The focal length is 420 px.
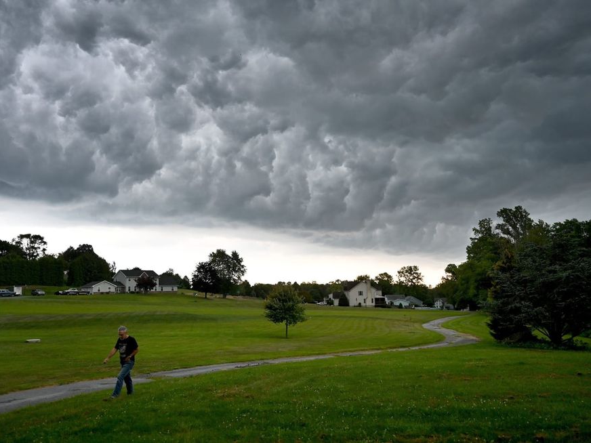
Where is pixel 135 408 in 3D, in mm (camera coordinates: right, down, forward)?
(-4766, 5606, 12692)

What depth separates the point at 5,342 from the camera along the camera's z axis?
3738cm

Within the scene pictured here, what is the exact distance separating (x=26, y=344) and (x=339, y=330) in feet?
117

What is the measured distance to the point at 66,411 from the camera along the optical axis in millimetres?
12870

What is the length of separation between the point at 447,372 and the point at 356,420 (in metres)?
8.73

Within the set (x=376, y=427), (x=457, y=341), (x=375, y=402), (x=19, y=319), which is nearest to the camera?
(x=376, y=427)

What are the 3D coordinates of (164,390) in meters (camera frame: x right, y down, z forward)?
(-4.83, 6.24, 15.65)

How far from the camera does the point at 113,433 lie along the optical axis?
10354 millimetres

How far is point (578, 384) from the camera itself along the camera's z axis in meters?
14.6

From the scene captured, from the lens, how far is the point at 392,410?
1157cm

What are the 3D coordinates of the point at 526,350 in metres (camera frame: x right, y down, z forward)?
(15.89, 8.88, 28.98)

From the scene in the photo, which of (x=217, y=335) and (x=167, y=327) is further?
(x=167, y=327)

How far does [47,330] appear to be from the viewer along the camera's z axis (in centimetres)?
4990

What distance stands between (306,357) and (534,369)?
14.8 metres

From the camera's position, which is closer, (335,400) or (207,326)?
(335,400)

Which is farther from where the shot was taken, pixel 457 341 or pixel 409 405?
pixel 457 341

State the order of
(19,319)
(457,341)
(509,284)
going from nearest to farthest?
1. (509,284)
2. (457,341)
3. (19,319)

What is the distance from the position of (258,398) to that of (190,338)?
31.6m

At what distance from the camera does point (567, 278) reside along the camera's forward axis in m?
30.4

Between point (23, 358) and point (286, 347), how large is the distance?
1900cm

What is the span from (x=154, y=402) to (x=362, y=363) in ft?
39.2

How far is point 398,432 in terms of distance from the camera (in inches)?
387

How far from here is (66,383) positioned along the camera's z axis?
1982cm
